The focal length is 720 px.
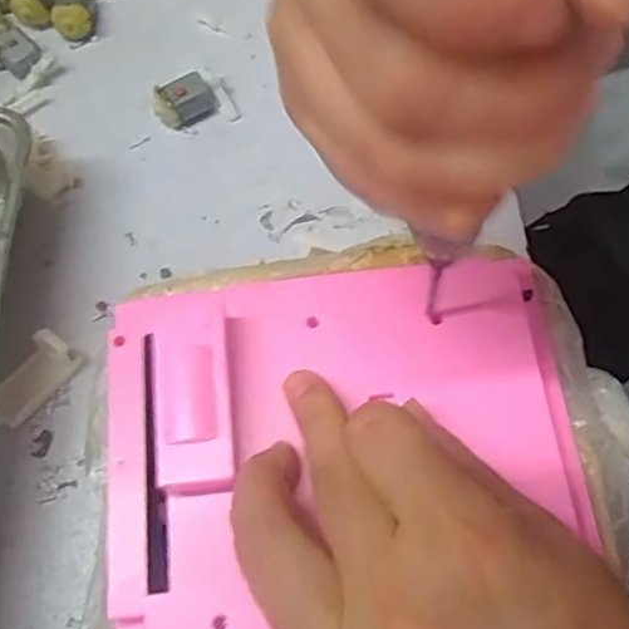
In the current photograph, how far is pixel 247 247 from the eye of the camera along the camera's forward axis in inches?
13.26

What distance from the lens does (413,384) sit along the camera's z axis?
247mm

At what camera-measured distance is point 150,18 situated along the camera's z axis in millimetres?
395

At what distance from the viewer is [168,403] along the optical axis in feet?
0.757

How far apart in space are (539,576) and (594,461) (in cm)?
10.0

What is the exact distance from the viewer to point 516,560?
0.542ft

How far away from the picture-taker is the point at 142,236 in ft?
1.114

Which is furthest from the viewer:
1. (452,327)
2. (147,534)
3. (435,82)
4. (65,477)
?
(65,477)

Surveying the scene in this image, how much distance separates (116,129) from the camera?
0.367 m

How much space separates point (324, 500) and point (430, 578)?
44 mm

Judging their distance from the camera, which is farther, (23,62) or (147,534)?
(23,62)

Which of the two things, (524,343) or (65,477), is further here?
(65,477)

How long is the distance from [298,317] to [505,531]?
11.7 cm

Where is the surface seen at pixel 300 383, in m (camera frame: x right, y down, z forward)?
(-0.005, 0.023, 0.239)

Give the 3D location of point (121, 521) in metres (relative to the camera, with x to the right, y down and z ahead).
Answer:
(-0.063, 0.067, 0.231)

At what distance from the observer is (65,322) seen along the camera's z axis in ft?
1.059

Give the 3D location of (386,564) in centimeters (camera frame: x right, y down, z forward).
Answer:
(1.7, 6.1, 17.3)

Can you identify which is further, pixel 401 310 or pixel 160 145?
pixel 160 145

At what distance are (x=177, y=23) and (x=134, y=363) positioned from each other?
0.224 m

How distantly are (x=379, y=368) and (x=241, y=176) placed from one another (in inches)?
5.68

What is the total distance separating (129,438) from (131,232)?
130 mm

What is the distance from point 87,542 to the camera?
28.3cm

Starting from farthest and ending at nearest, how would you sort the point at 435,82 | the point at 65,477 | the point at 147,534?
the point at 65,477
the point at 147,534
the point at 435,82
